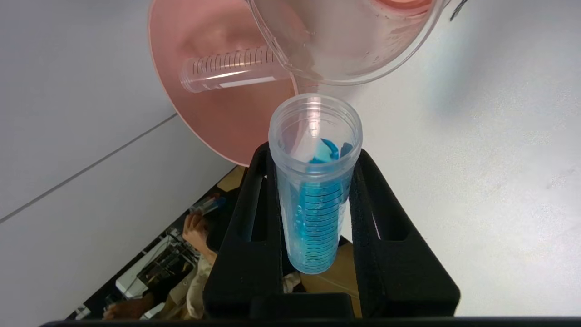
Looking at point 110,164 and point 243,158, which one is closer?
point 243,158

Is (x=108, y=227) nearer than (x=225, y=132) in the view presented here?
No

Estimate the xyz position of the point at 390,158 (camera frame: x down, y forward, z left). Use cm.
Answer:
(-0.3, 26.9, -9.5)

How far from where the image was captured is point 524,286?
265 millimetres

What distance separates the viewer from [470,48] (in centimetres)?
18.4

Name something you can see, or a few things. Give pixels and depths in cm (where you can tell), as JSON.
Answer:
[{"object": "pink bowl", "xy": [213, 113], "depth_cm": 28.8}, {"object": "clear graduated tube", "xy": [227, 71]}]

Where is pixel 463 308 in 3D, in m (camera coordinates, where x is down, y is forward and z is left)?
(0.167, 0.331, -0.200)

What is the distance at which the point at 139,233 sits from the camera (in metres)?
0.592

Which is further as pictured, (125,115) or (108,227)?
(108,227)

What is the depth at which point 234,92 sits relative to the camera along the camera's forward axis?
11.62 inches

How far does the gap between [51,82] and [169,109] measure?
0.559ft

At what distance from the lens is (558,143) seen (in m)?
0.186

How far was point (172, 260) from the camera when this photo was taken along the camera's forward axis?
118.21 inches

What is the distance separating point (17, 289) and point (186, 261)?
286.8 centimetres

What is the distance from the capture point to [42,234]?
0.359 metres

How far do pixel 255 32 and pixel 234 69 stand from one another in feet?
0.133

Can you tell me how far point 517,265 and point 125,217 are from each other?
54.7 cm

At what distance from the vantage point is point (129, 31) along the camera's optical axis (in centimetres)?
29.1
